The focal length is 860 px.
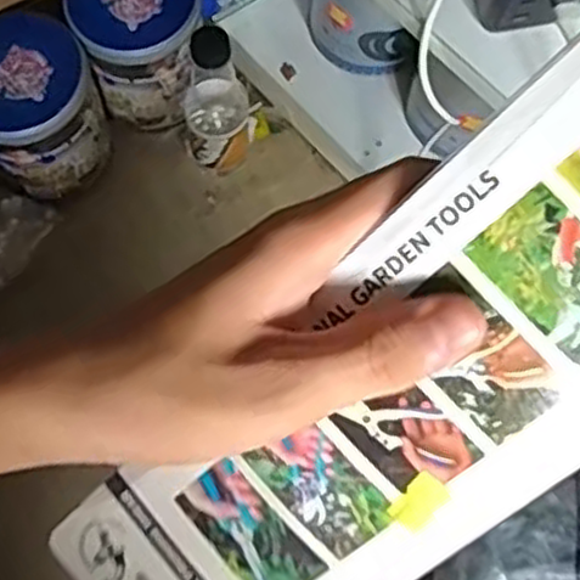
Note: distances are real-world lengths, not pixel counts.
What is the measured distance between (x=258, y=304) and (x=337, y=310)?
0.093ft

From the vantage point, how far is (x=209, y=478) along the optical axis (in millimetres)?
302

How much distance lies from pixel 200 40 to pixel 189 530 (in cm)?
41.8

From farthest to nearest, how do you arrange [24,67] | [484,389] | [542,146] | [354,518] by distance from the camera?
[24,67]
[354,518]
[484,389]
[542,146]

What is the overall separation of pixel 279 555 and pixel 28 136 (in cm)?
47.0

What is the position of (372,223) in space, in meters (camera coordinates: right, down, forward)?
(0.024, -0.020, 0.256)

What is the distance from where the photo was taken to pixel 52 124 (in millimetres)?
672

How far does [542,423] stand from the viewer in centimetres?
26.0

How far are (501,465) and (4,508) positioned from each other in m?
0.584

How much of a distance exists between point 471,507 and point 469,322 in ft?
0.209

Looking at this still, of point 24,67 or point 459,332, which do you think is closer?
point 459,332

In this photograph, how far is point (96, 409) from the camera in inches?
9.92

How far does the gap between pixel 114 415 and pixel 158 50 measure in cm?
50.8

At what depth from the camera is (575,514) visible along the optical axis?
65.6 centimetres

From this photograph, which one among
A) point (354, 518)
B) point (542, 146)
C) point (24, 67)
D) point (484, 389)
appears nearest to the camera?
point (542, 146)

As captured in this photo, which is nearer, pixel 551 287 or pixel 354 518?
pixel 551 287

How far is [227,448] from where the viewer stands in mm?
256

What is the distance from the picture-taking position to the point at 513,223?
24.2 cm

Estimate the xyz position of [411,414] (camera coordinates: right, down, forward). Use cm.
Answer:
(3.6, 3.6, 27.1)

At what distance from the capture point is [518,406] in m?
0.260

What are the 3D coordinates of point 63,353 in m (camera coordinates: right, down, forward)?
(-0.069, 0.019, 0.262)

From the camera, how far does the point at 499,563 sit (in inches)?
26.26
